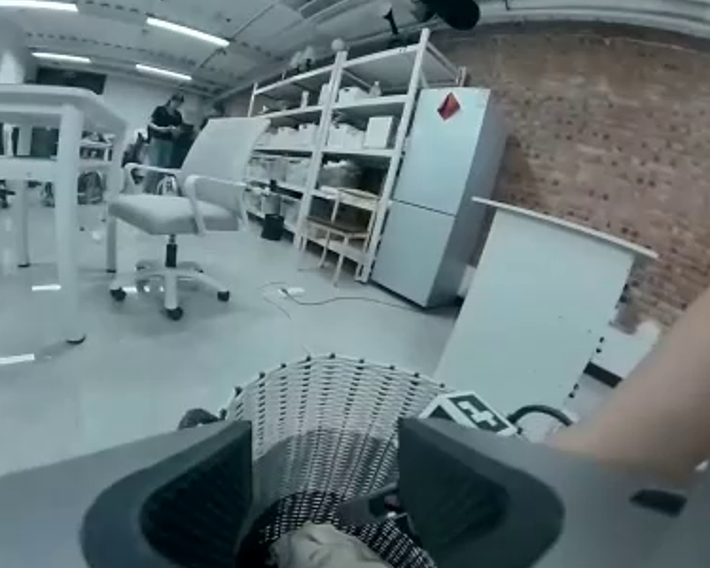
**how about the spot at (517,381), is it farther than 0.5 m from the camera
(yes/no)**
yes

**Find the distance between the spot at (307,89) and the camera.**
3.13 m

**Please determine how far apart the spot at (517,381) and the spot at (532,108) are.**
2.12 m

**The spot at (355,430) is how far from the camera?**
0.44 m

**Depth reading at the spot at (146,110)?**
4.41 m

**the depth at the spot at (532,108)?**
1.85 m

